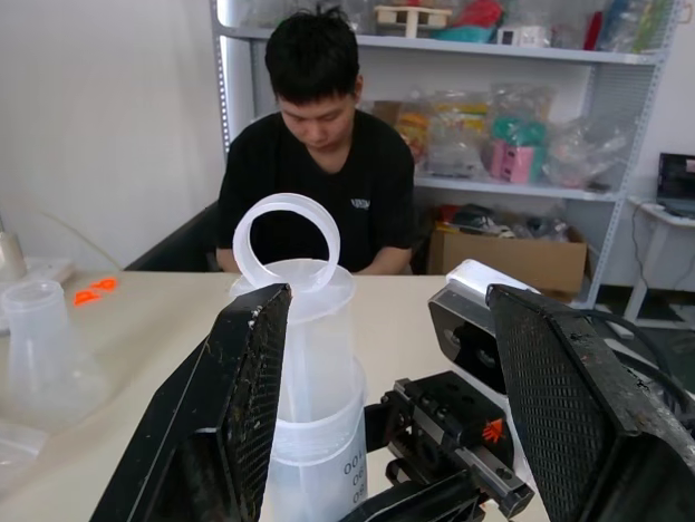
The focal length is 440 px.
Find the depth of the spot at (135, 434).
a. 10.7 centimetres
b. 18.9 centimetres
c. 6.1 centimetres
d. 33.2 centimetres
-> c.
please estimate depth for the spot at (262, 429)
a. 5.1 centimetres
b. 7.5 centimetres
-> b.
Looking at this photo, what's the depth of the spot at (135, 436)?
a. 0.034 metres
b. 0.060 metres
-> b.
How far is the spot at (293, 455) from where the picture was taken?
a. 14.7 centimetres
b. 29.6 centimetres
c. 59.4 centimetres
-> a.
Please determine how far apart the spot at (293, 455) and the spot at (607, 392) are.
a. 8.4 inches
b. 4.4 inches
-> b.
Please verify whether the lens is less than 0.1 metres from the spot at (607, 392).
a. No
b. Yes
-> b.
